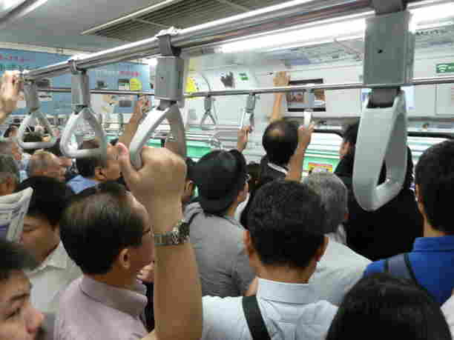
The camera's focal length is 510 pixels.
The camera sees the wristwatch at a depth of 32.5 in.
The real-world distance between the crowded passenger at (220, 224) and the wristwatch at (173, 235) is approximately 29.6 in.
The crowded passenger at (220, 224) sits 61.9 in from the camera.
The distance between the lens and the surface at (164, 158) is 31.7 in.
In camera coordinates, the surface at (256, 217) has a depth of 44.1 in.
The camera sees the surface at (214, 172) at a depth of 65.9 in.
In this image, the depth of the surface at (110, 252) is roughly 45.7 in.
The 3D distance between the surface at (214, 172) and the surface at (256, 217) comes to 22.5 in.
